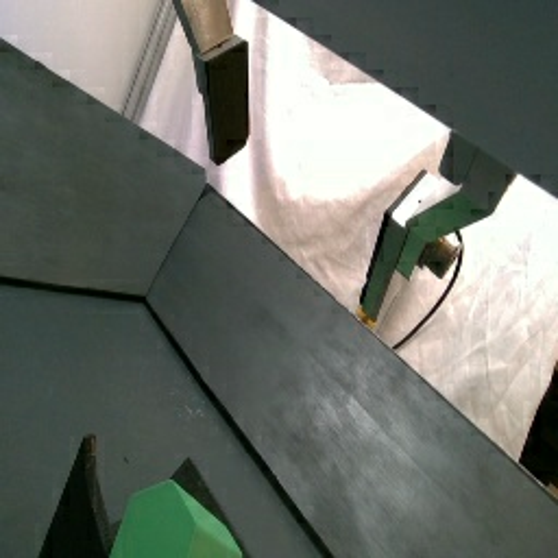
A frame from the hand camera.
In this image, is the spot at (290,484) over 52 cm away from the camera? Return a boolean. False
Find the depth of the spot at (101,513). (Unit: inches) 6.8 in.
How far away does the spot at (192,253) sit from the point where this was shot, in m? 0.550 m.
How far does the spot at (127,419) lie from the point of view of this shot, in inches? 12.7 in.
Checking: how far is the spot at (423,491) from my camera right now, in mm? 360 mm.
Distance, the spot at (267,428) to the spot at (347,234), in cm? 30.8 cm.
